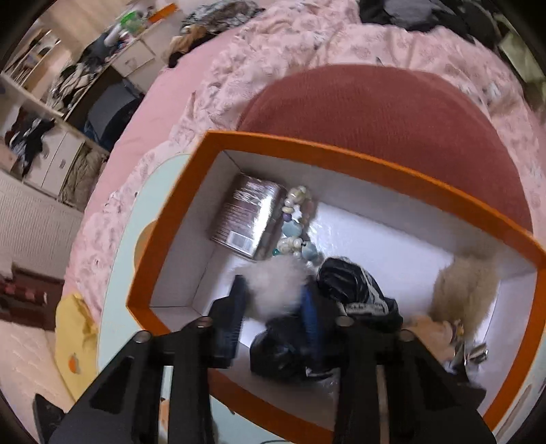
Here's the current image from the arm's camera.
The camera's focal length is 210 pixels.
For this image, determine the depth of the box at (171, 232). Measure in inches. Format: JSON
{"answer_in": 5.2}
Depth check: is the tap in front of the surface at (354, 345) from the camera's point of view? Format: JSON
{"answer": null}
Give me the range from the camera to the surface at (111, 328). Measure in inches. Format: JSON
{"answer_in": 7.9}
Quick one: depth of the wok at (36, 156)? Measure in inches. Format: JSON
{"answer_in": null}
